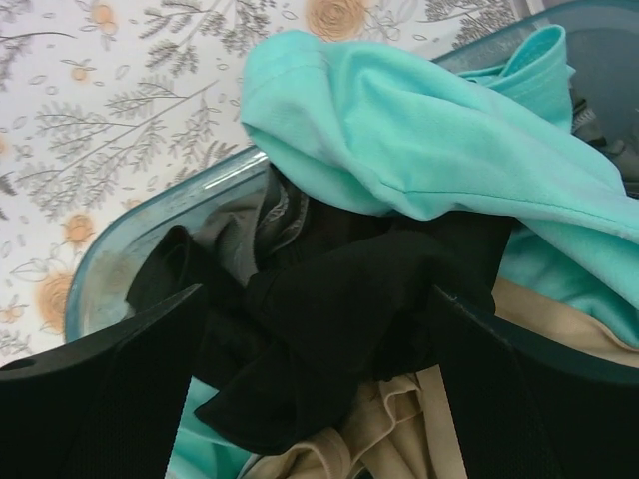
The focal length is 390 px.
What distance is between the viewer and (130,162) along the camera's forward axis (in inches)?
10.69

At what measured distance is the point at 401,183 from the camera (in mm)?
156

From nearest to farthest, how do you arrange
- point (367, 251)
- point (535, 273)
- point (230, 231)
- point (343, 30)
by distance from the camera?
point (367, 251) → point (535, 273) → point (230, 231) → point (343, 30)

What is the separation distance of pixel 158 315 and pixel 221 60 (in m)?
0.21

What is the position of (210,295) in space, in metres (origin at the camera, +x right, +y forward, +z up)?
(-0.051, 0.183, -0.024)

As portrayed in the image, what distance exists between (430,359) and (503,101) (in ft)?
0.36

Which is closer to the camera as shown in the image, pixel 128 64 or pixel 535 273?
pixel 535 273

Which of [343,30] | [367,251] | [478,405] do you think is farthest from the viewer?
[343,30]

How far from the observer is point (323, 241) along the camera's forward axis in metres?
0.19

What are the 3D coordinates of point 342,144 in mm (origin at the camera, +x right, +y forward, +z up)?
(9, 148, 38)

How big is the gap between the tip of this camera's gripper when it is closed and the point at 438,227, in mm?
55

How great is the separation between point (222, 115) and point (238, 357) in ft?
0.55

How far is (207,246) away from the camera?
7.75 inches

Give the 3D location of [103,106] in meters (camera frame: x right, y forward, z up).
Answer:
(-0.149, 0.267, 0.095)

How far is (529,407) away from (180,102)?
268 mm

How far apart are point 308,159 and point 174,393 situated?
0.10 meters

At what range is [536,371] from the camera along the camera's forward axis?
7.4 centimetres

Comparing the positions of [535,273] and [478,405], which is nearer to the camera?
[478,405]

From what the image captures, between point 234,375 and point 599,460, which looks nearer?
point 599,460

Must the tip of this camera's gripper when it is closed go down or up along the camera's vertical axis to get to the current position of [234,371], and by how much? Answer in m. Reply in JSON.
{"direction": "down", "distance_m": 0.042}

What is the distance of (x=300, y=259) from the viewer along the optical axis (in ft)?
0.62

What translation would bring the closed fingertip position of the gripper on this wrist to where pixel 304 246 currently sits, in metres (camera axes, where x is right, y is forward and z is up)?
(-0.006, 0.042, 0.018)

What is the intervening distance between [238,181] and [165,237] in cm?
4.3

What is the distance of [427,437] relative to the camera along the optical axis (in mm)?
191

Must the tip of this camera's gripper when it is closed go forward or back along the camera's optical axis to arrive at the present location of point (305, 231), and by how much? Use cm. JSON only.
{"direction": "forward", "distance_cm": 4.4}

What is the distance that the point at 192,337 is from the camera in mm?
133

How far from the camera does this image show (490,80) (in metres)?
0.17
